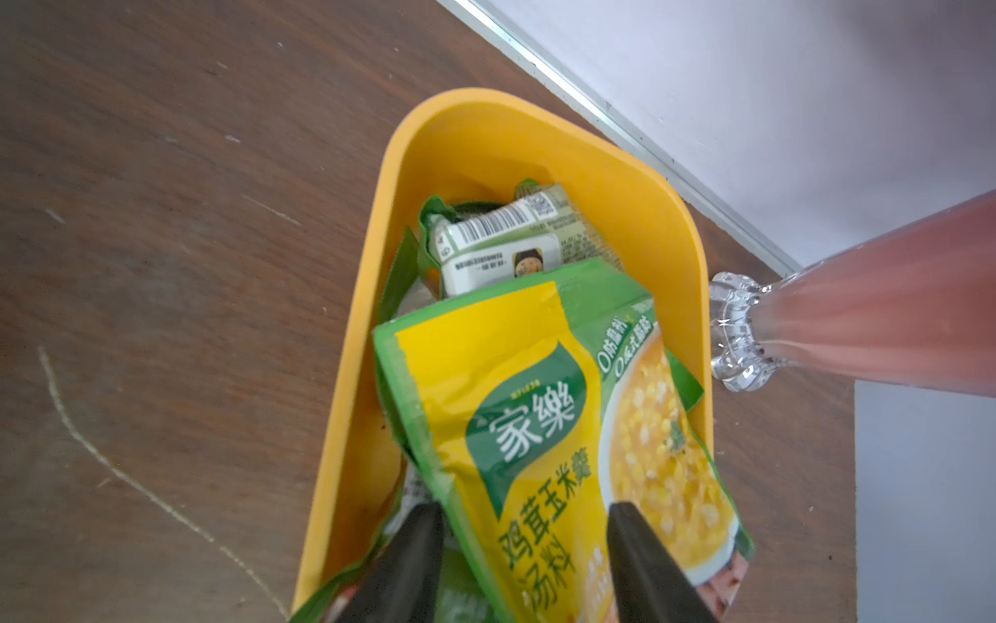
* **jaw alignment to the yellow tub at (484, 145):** Left 0.5 in, then up 3.2 in
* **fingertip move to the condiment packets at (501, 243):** Left 0.1 in, then up 2.0 in, then forward 2.5 in
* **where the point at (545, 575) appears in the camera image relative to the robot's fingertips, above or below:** Below
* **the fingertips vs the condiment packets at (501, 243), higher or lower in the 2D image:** Lower
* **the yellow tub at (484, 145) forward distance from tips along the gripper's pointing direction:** 4.4 in
